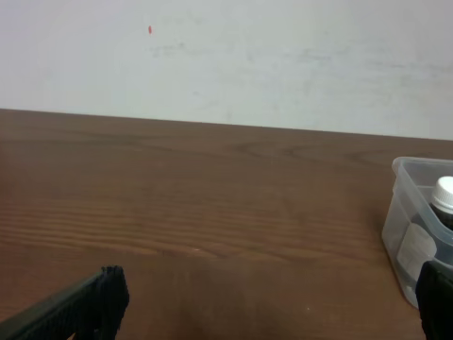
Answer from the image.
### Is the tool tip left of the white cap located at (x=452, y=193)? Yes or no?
Yes.

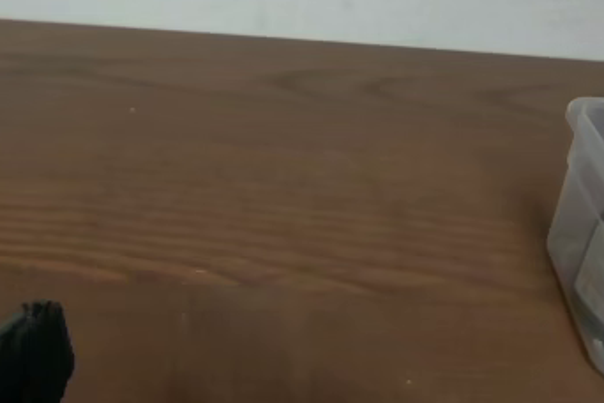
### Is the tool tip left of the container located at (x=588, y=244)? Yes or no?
Yes.

